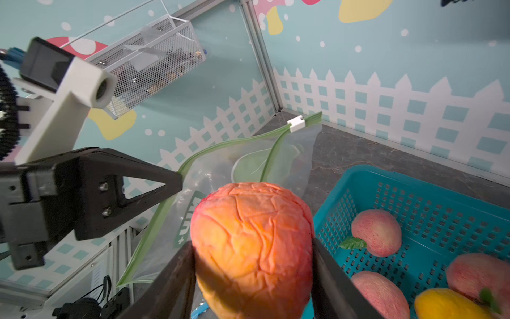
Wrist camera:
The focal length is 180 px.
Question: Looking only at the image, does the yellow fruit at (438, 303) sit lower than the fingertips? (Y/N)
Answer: Y.

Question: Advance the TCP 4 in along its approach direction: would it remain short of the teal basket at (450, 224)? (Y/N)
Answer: Y.

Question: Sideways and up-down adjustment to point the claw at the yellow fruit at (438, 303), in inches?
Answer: Right by 9.0 in / down by 6.5 in.

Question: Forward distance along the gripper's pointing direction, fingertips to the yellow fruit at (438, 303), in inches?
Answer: Around 2.3 in.

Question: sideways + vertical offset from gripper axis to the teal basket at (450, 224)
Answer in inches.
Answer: Right by 11.4 in / down by 4.5 in.

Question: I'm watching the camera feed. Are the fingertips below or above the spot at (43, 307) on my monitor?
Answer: Above.

